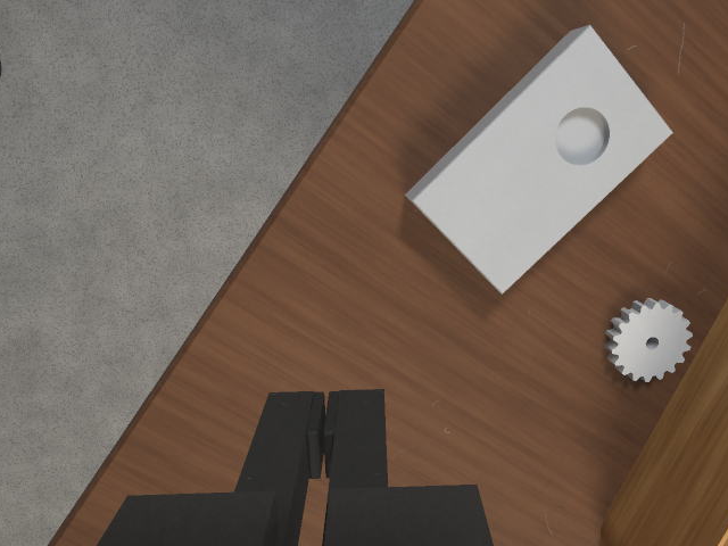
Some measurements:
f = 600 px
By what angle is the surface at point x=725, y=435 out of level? 90°.
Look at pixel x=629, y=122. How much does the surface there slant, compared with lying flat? 0°.
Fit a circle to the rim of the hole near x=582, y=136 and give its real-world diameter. 0.022 meters.
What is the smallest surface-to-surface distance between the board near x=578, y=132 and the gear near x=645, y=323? 0.054 meters.
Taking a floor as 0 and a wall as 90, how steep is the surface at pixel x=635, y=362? 0°.
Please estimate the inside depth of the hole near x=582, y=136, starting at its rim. 0.004 meters.
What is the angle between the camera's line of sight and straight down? 16°.
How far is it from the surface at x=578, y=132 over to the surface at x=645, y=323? 0.094 meters.
